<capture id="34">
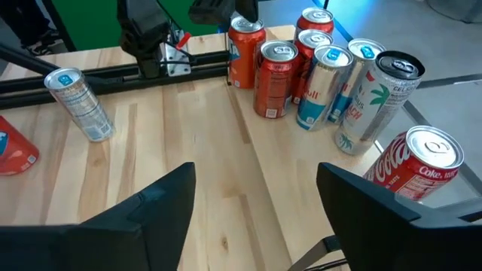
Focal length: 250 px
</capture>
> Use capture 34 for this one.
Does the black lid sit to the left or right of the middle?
right
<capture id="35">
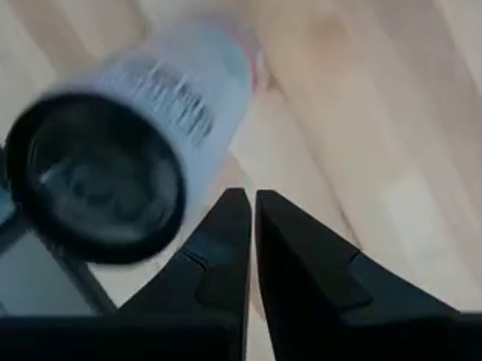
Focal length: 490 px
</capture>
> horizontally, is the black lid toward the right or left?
left
